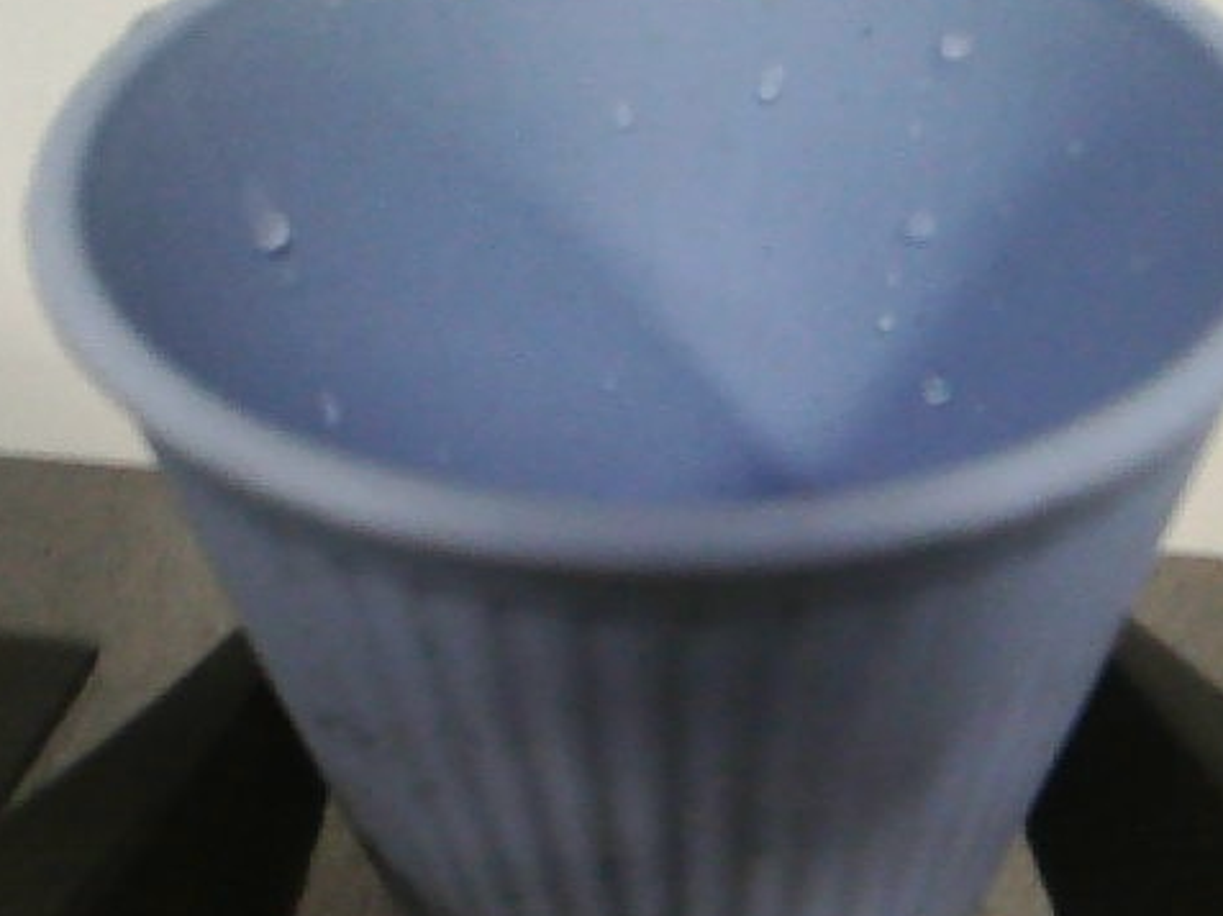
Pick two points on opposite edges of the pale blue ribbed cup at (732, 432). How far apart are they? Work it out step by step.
Physical size ≈ 5.3 cm
Endpoints: (147, 432), (1206, 432)
Size in pixels = 1206 - 147 = 1059 px
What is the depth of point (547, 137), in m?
0.12
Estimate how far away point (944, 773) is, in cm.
7.5
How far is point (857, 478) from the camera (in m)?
0.13
